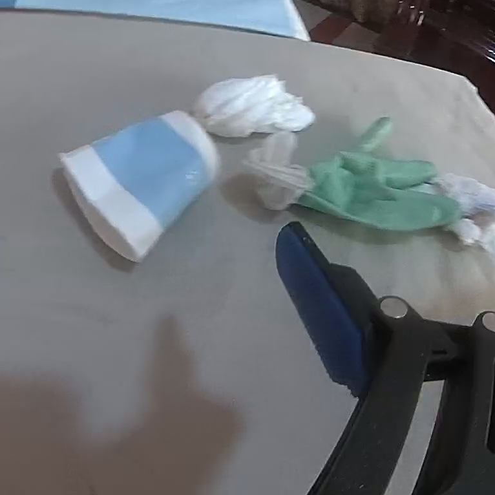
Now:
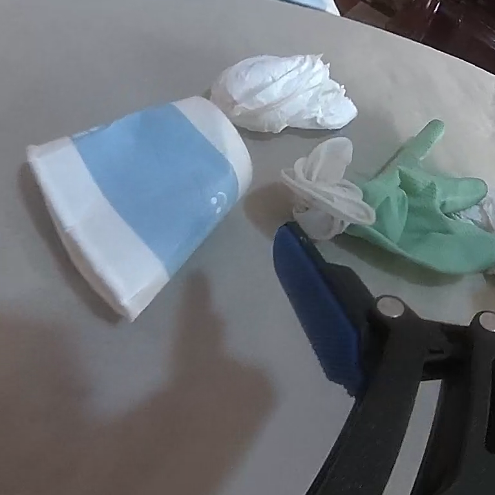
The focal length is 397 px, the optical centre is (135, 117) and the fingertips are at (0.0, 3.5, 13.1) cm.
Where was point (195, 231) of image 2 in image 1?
[180, 197]
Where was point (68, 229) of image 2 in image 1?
[92, 202]
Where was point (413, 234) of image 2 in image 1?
[360, 204]
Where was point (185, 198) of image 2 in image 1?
[170, 176]
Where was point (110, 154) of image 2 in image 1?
[118, 152]
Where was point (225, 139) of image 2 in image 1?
[198, 139]
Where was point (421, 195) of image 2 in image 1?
[364, 172]
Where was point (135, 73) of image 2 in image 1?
[134, 101]
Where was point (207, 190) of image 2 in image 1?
[185, 171]
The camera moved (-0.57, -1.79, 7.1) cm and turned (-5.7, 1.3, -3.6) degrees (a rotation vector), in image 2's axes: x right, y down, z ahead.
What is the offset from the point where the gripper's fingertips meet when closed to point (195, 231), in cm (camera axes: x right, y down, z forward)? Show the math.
In image 1: (180, 197)
Lens distortion: small
Without the rotation = (180, 197) rotated by (5.7, -1.3, 3.6) degrees = (166, 159)
Shift in y = 159 - 231 = -72 px
Pixels from centre = 159 - 117 = 42 px
Depth = (focal length · move down - pixels from centre · move ahead) / shift = (397 · (-1.79) - 42 · 7.1) / (-72) = (-710.63 - 298.2) / (-72) = -1008.83 / (-72) = 14.0 cm
Right of the camera ≈ 2.2 cm
Down from the camera ≈ 4.2 cm
Offset = (right, down, depth) - fingertips = (2.2, 4.2, 14.0) - (0.0, 3.5, 13.1) = (2.2, 0.7, 0.9) cm
If I closed now, would that point be between the fingertips? maybe
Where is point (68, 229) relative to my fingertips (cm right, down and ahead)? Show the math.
In image 1: (92, 202)
Lens distortion: small
Without the rotation = (92, 202) rotated by (5.7, -1.3, 3.6) degrees = (80, 159)
Shift in y = 159 - 229 = -70 px
Pixels from centre = 159 - 117 = 42 px
Depth = (focal length · move down - pixels from centre · move ahead) / shift = (397 · (-1.79) - 42 · 7.1) / (-70) = (-710.63 - 298.2) / (-70) = -1008.83 / (-70) = 14.4 cm
Right of the camera ≈ -2.5 cm
Down from the camera ≈ 4.2 cm
Offset = (right, down, depth) - fingertips = (-2.5, 4.2, 14.4) - (0.0, 3.5, 13.1) = (-2.5, 0.7, 1.3) cm
If I closed now, would that point be between the fingertips? maybe
